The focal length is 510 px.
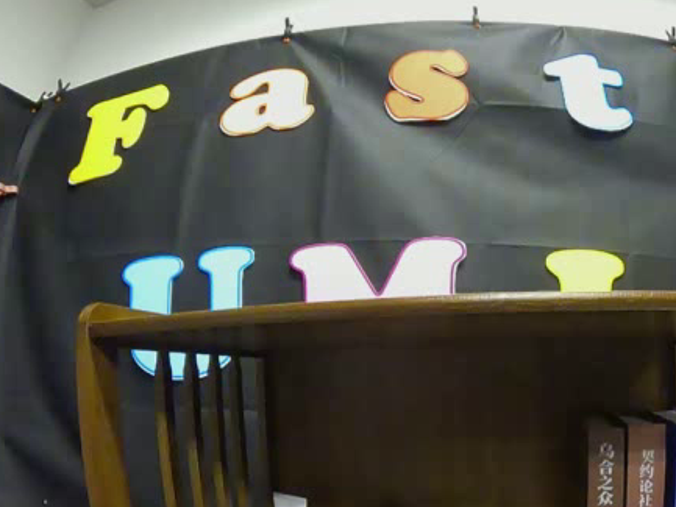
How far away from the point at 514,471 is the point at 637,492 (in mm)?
200

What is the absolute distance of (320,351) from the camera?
26.14 inches

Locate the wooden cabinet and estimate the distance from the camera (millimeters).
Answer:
(462, 375), 603 millimeters

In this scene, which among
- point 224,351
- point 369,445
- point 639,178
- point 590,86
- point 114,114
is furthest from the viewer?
point 114,114

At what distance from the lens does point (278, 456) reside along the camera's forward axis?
63.5 centimetres

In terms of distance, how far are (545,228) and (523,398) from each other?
0.55 metres

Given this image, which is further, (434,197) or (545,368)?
(434,197)

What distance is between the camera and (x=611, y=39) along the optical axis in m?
1.25

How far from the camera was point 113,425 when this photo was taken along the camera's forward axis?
34.5 centimetres

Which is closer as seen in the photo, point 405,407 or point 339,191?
point 405,407

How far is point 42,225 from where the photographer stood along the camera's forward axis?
1.22 m

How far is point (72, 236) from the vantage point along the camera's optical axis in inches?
47.14

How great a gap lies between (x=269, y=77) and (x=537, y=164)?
0.73m

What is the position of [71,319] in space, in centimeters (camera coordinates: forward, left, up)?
(111.5, 64.9, -12.9)

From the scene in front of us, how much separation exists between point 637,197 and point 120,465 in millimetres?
1121

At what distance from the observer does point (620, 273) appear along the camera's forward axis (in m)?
0.95

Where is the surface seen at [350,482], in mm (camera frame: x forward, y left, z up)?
(597, -8, -335)

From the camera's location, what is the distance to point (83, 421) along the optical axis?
32.8 centimetres
